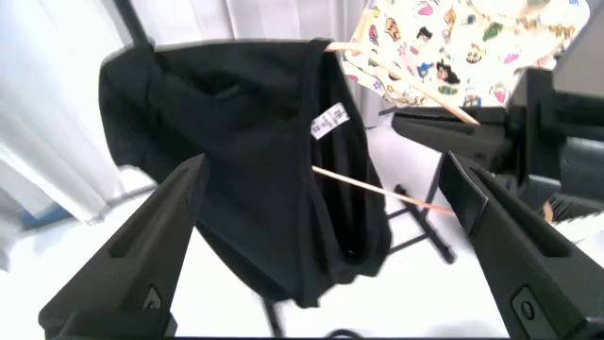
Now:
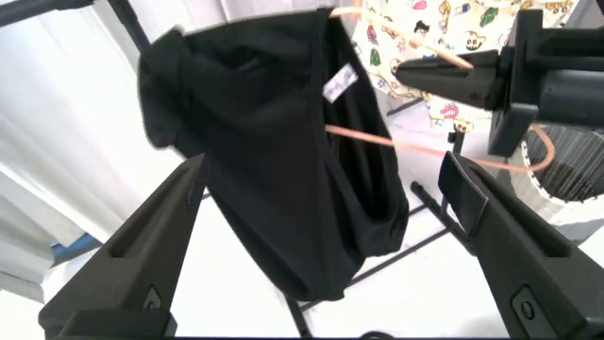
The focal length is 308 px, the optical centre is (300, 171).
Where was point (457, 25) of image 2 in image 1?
[460, 36]
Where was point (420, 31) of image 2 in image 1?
[422, 37]
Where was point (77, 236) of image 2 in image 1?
[45, 205]
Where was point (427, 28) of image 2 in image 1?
[429, 35]
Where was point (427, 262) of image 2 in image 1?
[401, 265]
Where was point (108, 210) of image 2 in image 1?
[81, 182]
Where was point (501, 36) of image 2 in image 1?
[502, 55]
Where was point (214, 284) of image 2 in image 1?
[188, 269]
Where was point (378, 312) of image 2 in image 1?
[349, 310]
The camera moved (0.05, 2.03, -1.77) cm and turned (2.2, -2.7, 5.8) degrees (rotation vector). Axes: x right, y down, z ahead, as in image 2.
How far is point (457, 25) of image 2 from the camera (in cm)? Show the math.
In image 1: (460, 36)
Lens distortion: small
Corrected for the turn = (460, 36) rotated by (-2.2, 2.7, -5.8) degrees = (462, 31)
Parallax in y = 31 - 25 = 6 px, too small to triangulate
Depth ≈ 65.5 cm
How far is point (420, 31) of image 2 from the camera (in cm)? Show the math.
In image 1: (422, 37)
Lens distortion: small
Corrected for the turn = (422, 37) rotated by (-2.2, 2.7, -5.8) degrees = (423, 36)
Parallax in y = 36 - 31 = 5 px, too small to triangulate
Depth ≈ 69.6 cm
